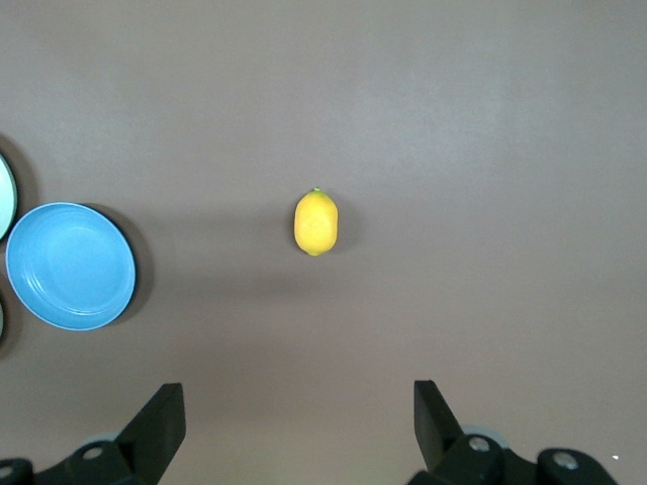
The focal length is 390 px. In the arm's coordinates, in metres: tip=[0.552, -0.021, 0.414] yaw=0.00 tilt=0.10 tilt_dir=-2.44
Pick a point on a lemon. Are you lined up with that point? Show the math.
Lemon: pixel (315, 216)
Spot straight below the gripper: (336, 238)
Offset right in the picture ≈ -0.026 m
Offset up in the picture ≈ 0.032 m
Picture right, in the arm's axes = (cos(yaw), sin(yaw)) = (cos(0.00), sin(0.00)) = (1.000, 0.000)
Picture up, in the arm's axes = (-sin(yaw), cos(yaw)) = (0.000, 1.000)
Move = offset right · picture right + offset up · picture up = -0.026 · (1.000, 0.000) + 0.032 · (0.000, 1.000) = (-0.026, 0.032) m
New position = tip + move = (0.552, -0.021) + (-0.026, 0.032) = (0.526, 0.011) m
Distance to move = √((-0.026)² + 0.032²) = 0.041 m
Lined up (within 0.02 m)? 0.041 ≥ 0.02, so no
